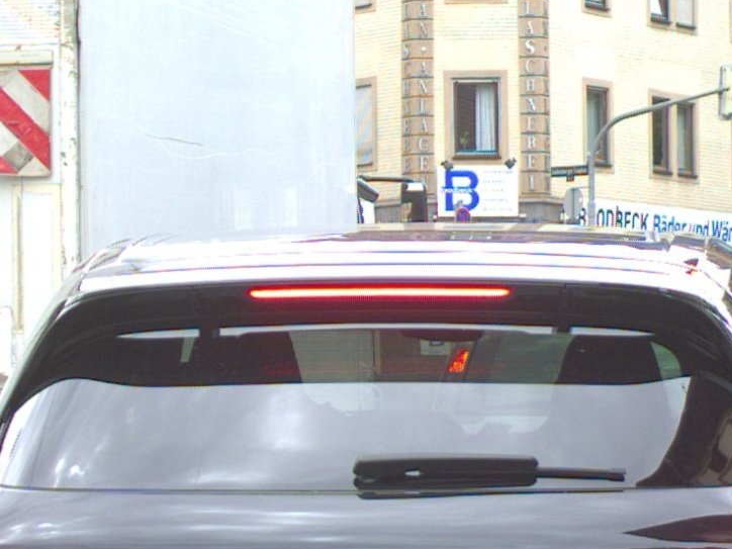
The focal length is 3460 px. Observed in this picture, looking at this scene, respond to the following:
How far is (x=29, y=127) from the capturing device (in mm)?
13185

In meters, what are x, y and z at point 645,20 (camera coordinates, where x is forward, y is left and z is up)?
(71.83, -5.81, 5.22)

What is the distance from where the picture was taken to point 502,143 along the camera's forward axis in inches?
2925

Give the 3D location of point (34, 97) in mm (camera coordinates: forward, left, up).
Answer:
(13226, 1258, 666)

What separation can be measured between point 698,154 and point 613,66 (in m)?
4.06

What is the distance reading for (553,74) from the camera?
227 ft

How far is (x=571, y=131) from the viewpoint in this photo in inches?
2718

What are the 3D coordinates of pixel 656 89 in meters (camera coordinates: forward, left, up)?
(72.05, -6.05, 3.83)

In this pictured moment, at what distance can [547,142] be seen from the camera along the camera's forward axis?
227 ft

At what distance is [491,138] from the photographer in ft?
227

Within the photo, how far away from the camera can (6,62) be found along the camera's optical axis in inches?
521

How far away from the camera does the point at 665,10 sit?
7263cm

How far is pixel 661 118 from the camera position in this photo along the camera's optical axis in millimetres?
72332

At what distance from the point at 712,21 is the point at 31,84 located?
203 feet

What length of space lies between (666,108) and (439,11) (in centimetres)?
604

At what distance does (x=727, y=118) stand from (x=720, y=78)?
0.97 m
